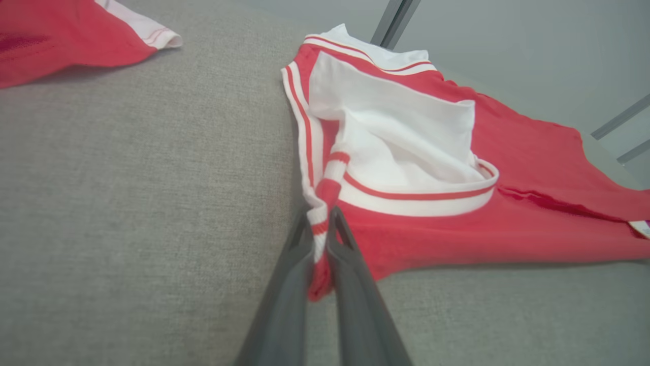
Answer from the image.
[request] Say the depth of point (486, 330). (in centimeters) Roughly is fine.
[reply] About 14cm
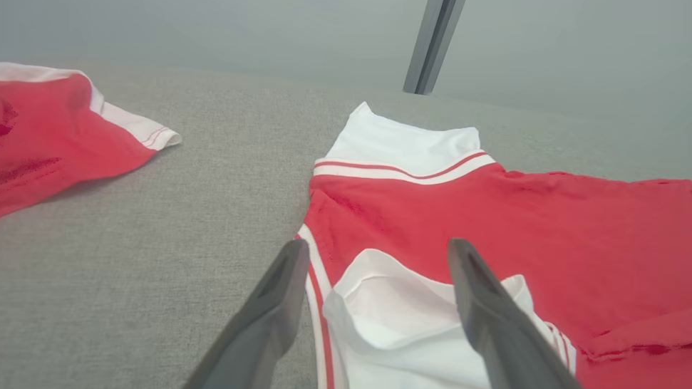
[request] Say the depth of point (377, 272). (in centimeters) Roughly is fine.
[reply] About 19cm
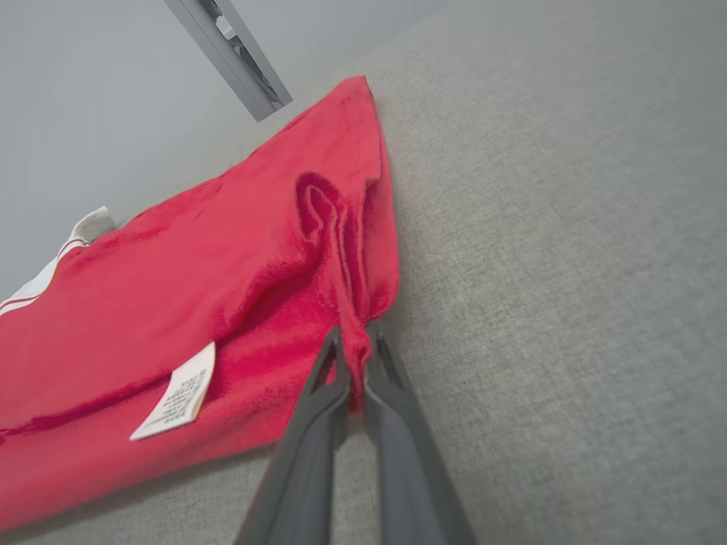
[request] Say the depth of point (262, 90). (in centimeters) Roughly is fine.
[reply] About 59cm
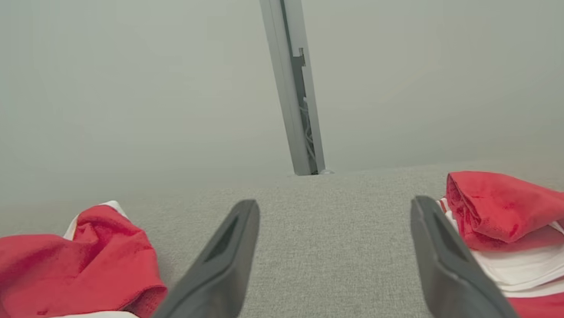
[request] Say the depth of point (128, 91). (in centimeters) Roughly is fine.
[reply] About 82cm
